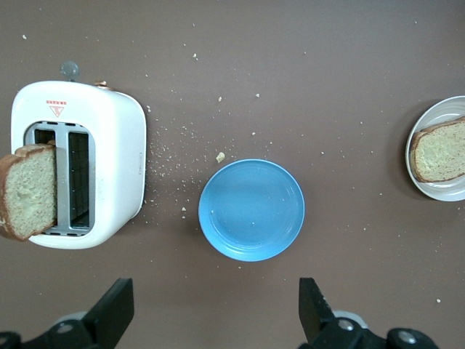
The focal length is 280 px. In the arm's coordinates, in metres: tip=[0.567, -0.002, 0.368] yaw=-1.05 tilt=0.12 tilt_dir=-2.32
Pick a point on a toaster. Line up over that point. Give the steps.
Toaster: at (96, 125)
Going straight down, the gripper lands at: (222, 173)
Offset right in the picture ≈ -0.154 m
Offset up in the picture ≈ 0.091 m
Picture right, in the arm's axes = (cos(yaw), sin(yaw)) = (cos(-1.05), sin(-1.05)) = (0.498, -0.867)
Picture up, in the arm's axes = (-sin(yaw), cos(yaw)) = (0.867, 0.498)
Move = offset right × picture right + offset up × picture up = -0.154 × (0.498, -0.867) + 0.091 × (0.867, 0.498) = (0.002, 0.179) m
Target = tip + move = (0.567, -0.002) + (0.002, 0.179) = (0.569, 0.177) m
Length of the move = √(0.002² + 0.179²) = 0.179 m
Already lined up (within 0.02 m)? 0.179 ≥ 0.02, so no
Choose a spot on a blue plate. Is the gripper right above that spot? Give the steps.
Blue plate: at (252, 205)
Going straight down, the gripper lands at: (222, 173)
Offset right in the picture ≈ 0.056 m
Offset up in the picture ≈ -0.067 m
Picture right, in the arm's axes = (cos(yaw), sin(yaw)) = (cos(-1.05), sin(-1.05)) = (0.498, -0.867)
Picture up, in the arm's axes = (-sin(yaw), cos(yaw)) = (0.867, 0.498)
Move = offset right × picture right + offset up × picture up = 0.056 × (0.498, -0.867) + (-0.067) × (0.867, 0.498) = (-0.030, -0.082) m
Target = tip + move = (0.567, -0.002) + (-0.030, -0.082) = (0.537, -0.084) m
Length of the move = √((-0.030)² + (-0.082)²) = 0.087 m
Lined up (within 0.02 m)? 0.087 ≥ 0.02, so no
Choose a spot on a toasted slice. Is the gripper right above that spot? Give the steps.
Toasted slice: at (27, 172)
Going straight down, the gripper lands at: (222, 173)
Offset right in the picture ≈ -0.220 m
Offset up in the picture ≈ 0.040 m
Picture right, in the arm's axes = (cos(yaw), sin(yaw)) = (cos(-1.05), sin(-1.05)) = (0.498, -0.867)
Picture up, in the arm's axes = (-sin(yaw), cos(yaw)) = (0.867, 0.498)
Move = offset right × picture right + offset up × picture up = -0.220 × (0.498, -0.867) + 0.040 × (0.867, 0.498) = (-0.075, 0.211) m
Target = tip + move = (0.567, -0.002) + (-0.075, 0.211) = (0.492, 0.209) m
Length of the move = √((-0.075)² + 0.211²) = 0.224 m
Lined up (within 0.02 m)? 0.224 ≥ 0.02, so no
